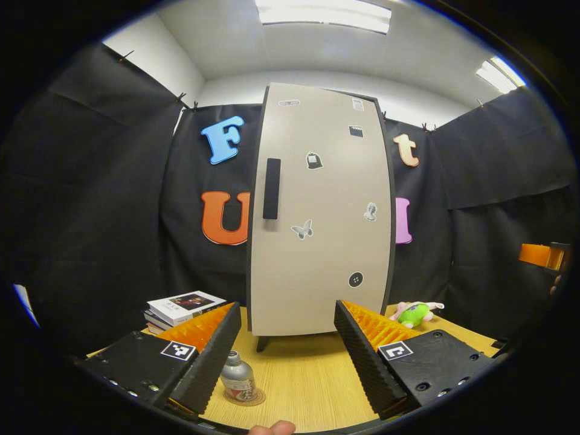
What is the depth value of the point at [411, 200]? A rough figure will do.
approximately 104 centimetres
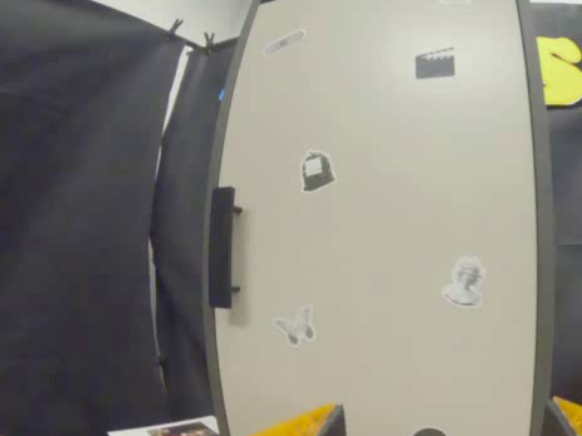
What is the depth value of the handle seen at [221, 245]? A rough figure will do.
approximately 46 centimetres
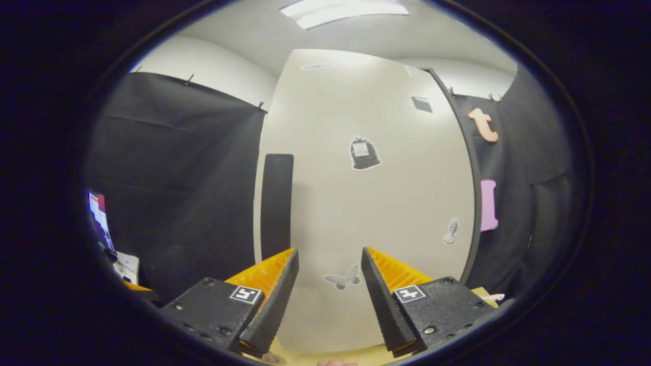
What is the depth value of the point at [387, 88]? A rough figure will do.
approximately 27 centimetres
